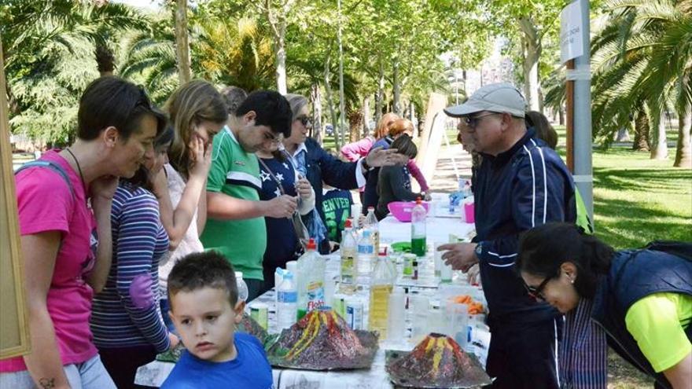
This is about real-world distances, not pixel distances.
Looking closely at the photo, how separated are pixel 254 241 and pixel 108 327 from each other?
1.28 m

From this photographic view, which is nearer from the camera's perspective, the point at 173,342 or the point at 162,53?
the point at 173,342

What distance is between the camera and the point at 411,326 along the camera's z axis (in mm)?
3275

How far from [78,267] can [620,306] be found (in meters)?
1.67

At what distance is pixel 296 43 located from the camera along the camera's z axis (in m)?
28.0

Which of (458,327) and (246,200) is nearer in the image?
(458,327)

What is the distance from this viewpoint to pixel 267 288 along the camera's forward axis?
424cm

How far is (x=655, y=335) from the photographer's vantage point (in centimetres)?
226

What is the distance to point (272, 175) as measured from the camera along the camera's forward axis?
4332mm

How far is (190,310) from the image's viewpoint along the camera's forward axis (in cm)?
221

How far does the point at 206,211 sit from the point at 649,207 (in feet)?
38.0

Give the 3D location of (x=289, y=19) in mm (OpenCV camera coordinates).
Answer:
(-1427, -4451, 18734)

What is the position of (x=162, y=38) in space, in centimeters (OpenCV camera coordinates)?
(-754, -639, 3030)

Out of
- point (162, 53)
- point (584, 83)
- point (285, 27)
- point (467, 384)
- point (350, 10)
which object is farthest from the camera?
point (162, 53)

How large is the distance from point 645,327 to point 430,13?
29348 mm

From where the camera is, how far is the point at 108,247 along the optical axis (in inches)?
92.8

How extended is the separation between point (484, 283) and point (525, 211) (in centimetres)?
45

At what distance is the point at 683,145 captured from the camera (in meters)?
21.0

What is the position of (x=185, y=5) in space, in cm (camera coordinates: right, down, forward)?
(-219, -260, 1011)

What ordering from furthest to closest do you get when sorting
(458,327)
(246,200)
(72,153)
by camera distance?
(246,200)
(458,327)
(72,153)

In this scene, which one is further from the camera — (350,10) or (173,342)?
(350,10)

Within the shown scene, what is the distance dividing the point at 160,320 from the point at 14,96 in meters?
31.2

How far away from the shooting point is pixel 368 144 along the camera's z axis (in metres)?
9.64
